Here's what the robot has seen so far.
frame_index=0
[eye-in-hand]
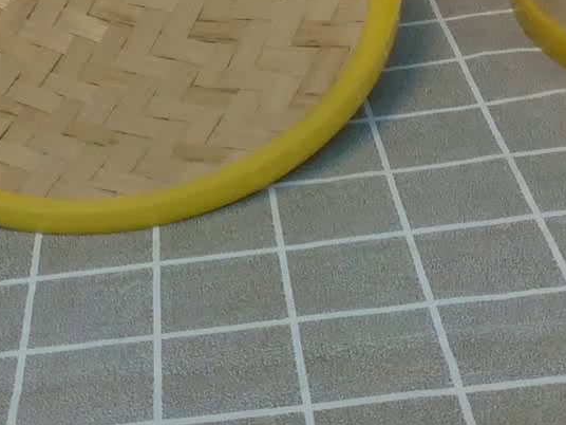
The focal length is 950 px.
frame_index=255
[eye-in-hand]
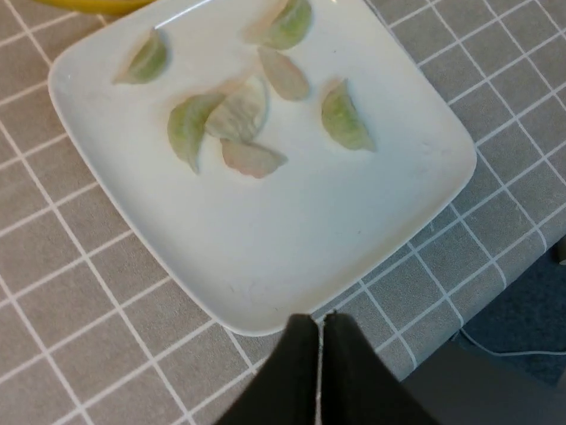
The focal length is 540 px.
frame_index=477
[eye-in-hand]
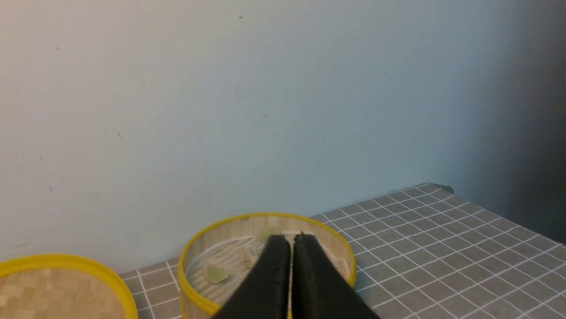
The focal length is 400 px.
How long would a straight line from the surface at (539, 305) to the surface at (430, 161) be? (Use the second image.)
approx 105 centimeters
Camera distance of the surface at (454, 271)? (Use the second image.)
The depth is 39 centimeters.
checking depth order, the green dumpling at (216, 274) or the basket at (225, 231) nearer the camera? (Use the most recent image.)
The green dumpling sits closer.
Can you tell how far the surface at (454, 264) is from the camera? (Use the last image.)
Its depth is about 72 centimeters.
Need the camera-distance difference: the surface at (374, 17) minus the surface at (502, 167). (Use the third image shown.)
Close to -42 centimeters.
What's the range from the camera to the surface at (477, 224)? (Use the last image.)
Estimated at 86 centimeters.
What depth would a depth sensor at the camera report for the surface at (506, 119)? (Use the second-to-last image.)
That's 44 centimeters.
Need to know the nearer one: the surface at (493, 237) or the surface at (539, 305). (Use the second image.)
It looks like the surface at (493, 237) is nearer.
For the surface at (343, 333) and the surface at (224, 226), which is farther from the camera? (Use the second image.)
My answer is the surface at (224, 226).
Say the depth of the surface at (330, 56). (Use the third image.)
Somewhere near 72 centimeters.
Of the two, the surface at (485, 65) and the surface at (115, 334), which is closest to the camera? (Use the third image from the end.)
The surface at (115, 334) is in front.
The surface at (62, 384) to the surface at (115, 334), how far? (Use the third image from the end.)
roughly 3 centimeters
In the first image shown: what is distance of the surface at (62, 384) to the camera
Its depth is about 31 centimeters.
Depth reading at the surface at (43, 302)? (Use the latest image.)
Its depth is about 50 centimeters.
